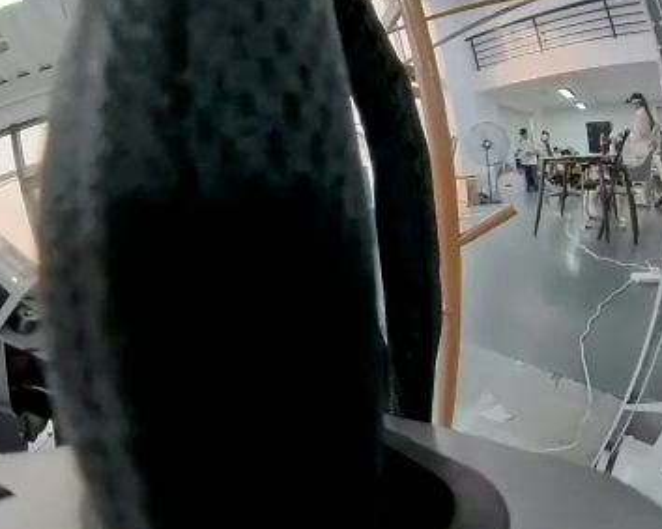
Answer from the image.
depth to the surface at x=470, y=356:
45.6 inches
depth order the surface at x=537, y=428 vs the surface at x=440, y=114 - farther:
The surface at x=537, y=428
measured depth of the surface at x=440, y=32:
183.6 inches
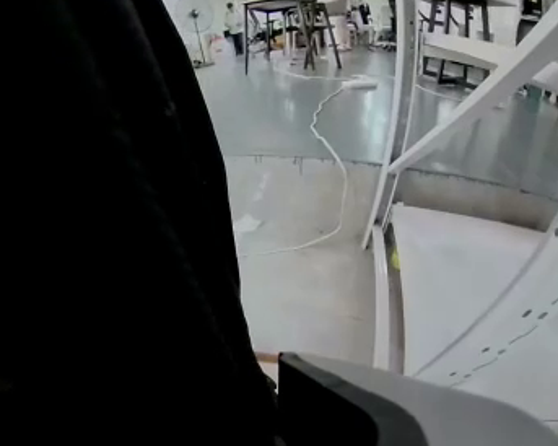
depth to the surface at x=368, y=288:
30.0 inches
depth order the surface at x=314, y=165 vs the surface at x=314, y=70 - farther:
The surface at x=314, y=70
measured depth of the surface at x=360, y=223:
34.7 inches
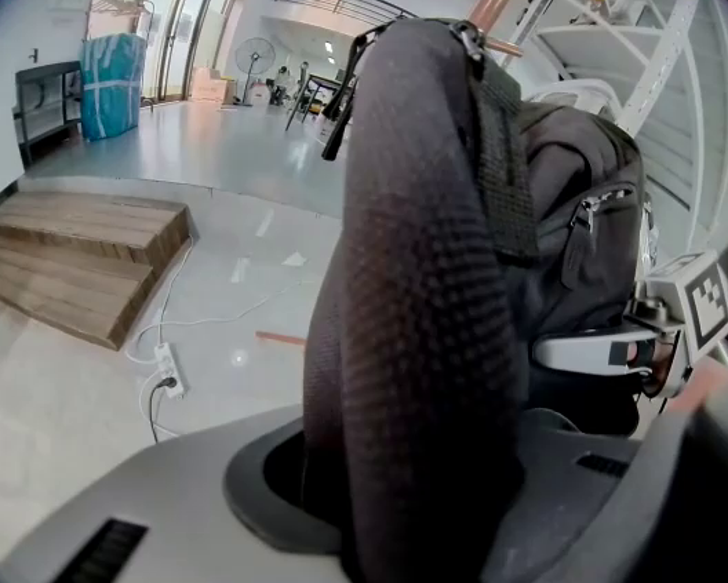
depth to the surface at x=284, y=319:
32.1 inches
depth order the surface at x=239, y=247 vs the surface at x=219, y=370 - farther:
The surface at x=239, y=247
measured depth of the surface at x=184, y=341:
23.0 inches
